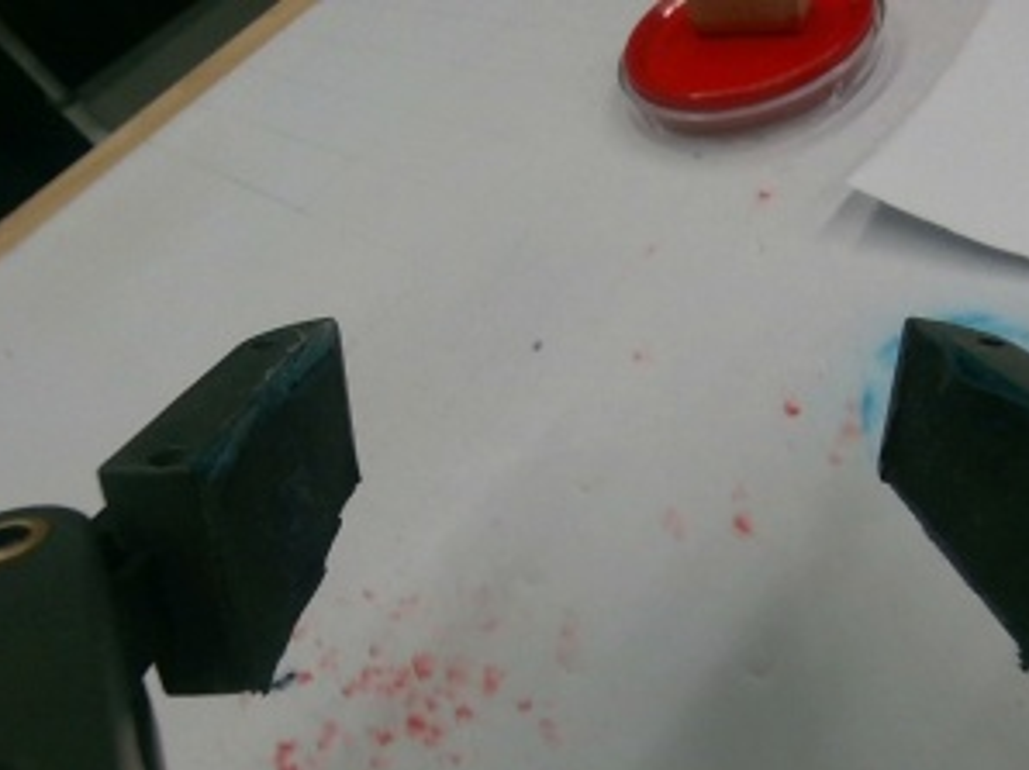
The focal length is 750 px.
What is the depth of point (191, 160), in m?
0.33
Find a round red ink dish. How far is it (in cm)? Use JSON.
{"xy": [706, 81], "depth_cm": 21.6}
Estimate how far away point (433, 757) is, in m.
0.14
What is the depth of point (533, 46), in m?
0.29
